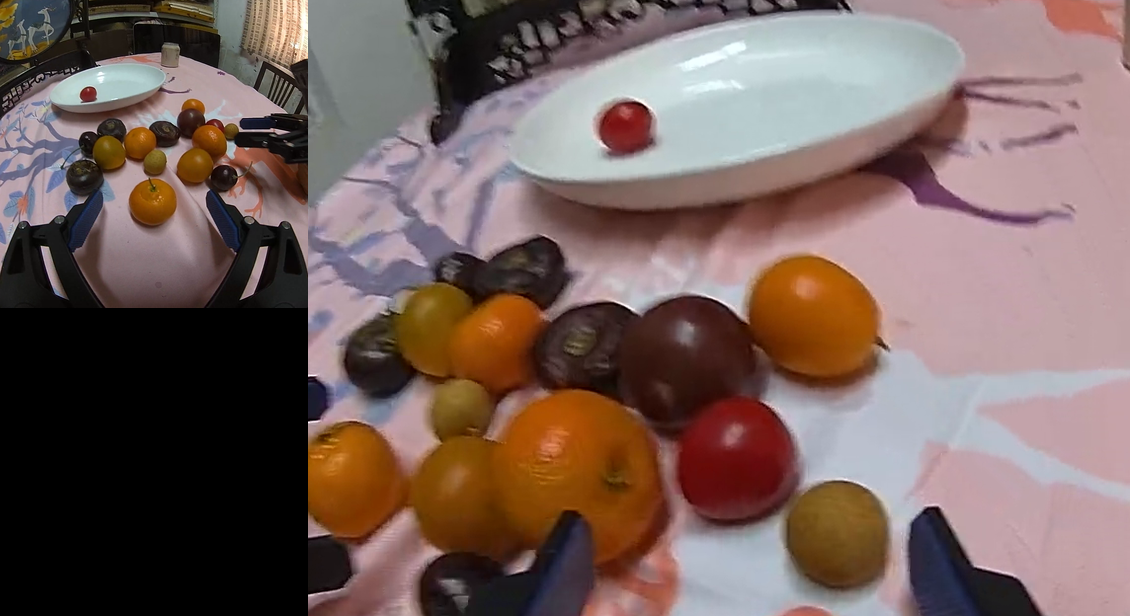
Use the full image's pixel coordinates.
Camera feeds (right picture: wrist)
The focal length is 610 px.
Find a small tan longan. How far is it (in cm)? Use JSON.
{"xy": [837, 534], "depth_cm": 12.9}
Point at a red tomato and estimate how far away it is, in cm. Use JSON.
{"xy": [736, 457], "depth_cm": 14.3}
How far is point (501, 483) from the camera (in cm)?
14.0
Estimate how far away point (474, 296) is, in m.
0.239
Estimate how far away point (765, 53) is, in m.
0.386
